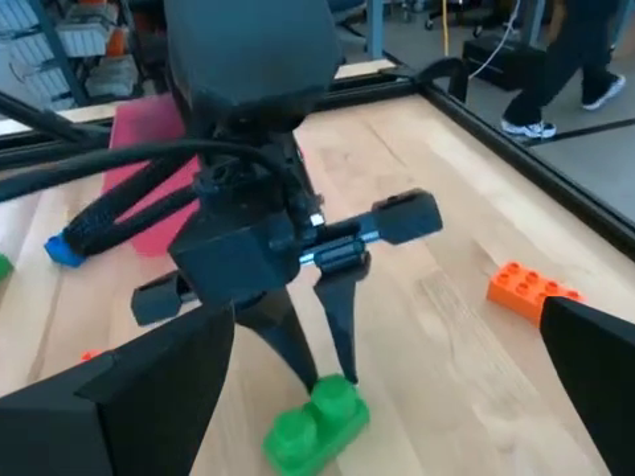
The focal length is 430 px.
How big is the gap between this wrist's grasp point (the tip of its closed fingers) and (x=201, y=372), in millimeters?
47

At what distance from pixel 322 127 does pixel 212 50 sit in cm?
46.1

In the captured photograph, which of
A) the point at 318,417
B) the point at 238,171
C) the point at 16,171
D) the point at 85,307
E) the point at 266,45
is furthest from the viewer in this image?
the point at 16,171

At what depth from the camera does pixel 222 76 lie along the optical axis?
5.96 inches

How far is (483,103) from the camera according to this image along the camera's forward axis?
2.652 m

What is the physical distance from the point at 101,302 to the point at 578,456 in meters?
0.374

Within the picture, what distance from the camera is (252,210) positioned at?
0.189 metres

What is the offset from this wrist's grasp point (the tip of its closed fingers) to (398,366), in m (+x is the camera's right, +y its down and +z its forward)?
(0.040, 0.073, 0.193)

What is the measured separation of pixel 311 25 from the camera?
158 mm

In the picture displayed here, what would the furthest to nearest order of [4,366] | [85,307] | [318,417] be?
[85,307] > [4,366] > [318,417]

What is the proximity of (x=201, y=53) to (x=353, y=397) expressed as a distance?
0.198 m

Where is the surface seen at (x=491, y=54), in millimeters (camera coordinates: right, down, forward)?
(1196, -1259, 2856)

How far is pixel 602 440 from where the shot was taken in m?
0.081

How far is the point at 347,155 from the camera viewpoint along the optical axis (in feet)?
1.762

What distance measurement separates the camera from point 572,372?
0.089 meters

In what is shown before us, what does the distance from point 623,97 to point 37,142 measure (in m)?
3.117

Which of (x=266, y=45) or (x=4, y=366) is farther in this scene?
(x=4, y=366)

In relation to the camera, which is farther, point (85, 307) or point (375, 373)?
point (85, 307)

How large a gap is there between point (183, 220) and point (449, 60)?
49.1cm

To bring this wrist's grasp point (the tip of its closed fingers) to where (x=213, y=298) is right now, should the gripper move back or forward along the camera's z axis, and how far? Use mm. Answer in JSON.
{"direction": "forward", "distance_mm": 84}

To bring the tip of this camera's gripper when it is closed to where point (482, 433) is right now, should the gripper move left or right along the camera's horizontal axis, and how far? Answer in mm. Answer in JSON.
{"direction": "right", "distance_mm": 84}

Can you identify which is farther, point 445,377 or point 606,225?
point 606,225

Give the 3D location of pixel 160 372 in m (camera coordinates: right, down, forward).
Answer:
(-0.026, 0.023, 0.074)

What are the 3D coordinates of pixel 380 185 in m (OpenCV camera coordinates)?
(0.071, -0.059, 0.479)

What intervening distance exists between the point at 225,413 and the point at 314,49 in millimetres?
233

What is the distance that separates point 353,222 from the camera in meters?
0.232

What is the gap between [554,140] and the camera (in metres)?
2.219
